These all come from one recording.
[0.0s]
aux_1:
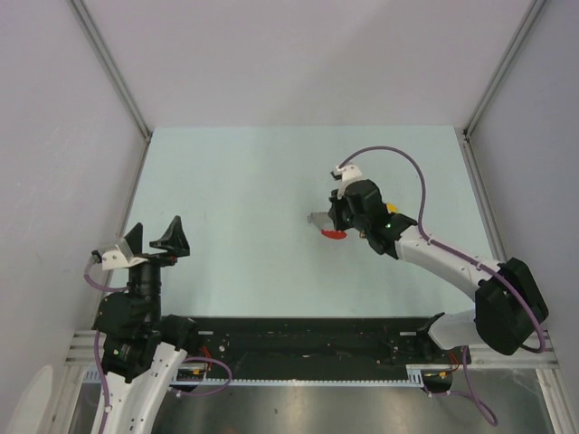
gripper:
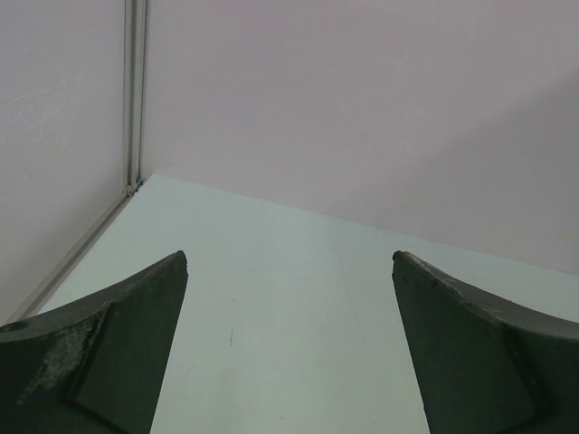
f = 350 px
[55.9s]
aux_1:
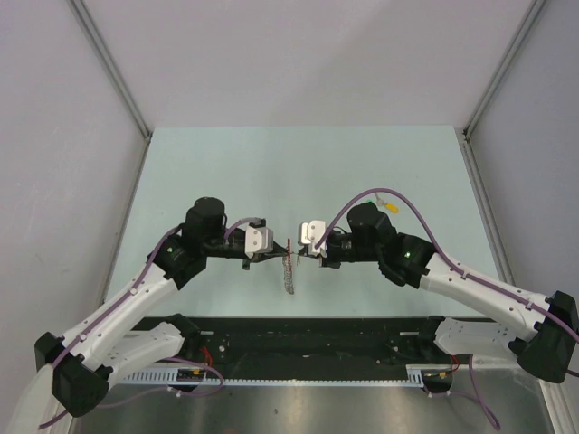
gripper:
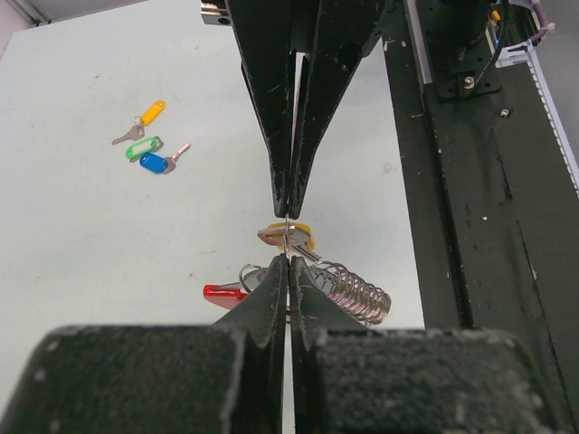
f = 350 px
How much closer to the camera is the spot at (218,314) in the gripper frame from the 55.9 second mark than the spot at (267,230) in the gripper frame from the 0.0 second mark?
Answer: 13.1 inches
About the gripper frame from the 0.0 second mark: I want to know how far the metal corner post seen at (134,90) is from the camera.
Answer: about 26.5 inches
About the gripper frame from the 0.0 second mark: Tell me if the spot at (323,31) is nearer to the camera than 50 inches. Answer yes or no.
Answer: yes
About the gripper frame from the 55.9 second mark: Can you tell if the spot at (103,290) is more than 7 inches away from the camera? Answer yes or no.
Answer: yes
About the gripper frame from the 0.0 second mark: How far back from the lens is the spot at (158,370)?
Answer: about 4.7 inches
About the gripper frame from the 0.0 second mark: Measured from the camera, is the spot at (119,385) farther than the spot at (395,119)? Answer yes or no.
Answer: no
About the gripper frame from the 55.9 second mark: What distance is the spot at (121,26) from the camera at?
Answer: about 25.1 inches
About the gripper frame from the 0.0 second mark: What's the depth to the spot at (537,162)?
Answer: about 29.3 inches
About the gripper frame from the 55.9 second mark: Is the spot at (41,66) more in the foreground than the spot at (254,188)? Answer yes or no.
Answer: no
